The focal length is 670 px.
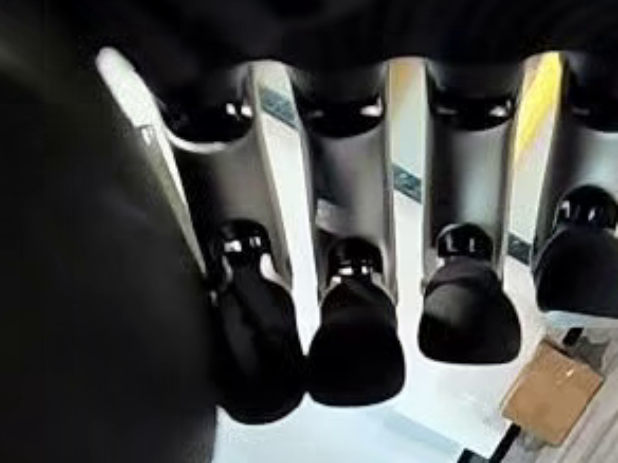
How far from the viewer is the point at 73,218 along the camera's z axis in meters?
0.071

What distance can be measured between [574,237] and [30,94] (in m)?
0.087

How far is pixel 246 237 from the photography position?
0.094 metres

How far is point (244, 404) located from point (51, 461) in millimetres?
31

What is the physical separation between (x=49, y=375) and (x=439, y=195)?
0.086 meters

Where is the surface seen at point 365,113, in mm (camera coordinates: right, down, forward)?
(10, -19, 115)

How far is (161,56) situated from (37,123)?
14 millimetres

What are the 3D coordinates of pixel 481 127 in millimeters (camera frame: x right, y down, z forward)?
(31, -18, 122)

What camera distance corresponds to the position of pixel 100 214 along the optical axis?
7.3 cm

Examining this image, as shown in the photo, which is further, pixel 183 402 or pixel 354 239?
pixel 354 239

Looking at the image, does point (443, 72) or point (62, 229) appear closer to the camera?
point (62, 229)

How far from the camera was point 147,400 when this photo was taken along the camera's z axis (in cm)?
7.6

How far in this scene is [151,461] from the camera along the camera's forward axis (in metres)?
0.076

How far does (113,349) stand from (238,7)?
0.118ft

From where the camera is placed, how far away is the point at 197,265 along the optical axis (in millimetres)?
88

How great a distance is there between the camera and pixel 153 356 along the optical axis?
0.078 meters

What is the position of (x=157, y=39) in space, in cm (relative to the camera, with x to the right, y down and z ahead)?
(-1.4, -1.7, 7.1)

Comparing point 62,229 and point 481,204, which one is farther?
point 481,204

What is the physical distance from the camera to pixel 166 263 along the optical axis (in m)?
0.080

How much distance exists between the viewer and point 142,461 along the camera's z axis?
0.247 feet
